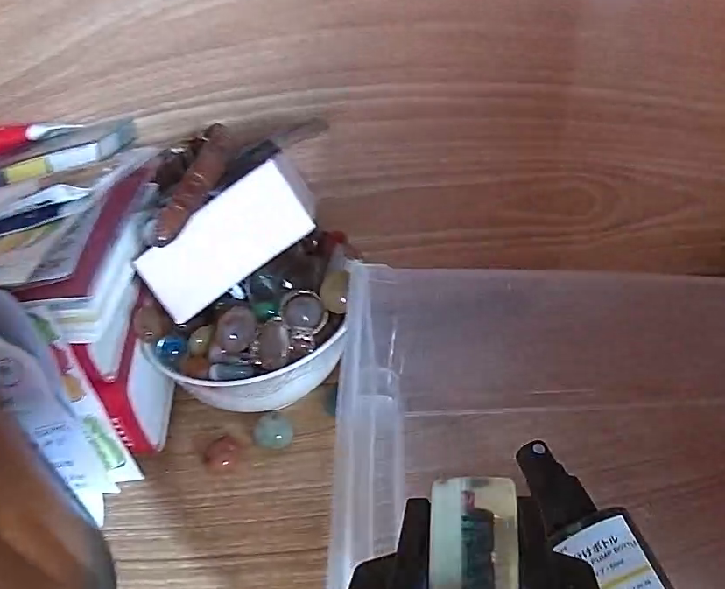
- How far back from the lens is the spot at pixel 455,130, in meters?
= 0.271
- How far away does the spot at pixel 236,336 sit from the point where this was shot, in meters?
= 0.220
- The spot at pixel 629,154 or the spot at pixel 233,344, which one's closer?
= spot at pixel 233,344
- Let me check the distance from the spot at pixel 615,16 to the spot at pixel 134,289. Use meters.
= 0.268
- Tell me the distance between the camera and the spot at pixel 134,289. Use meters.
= 0.230
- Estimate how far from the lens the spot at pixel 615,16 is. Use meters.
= 0.232
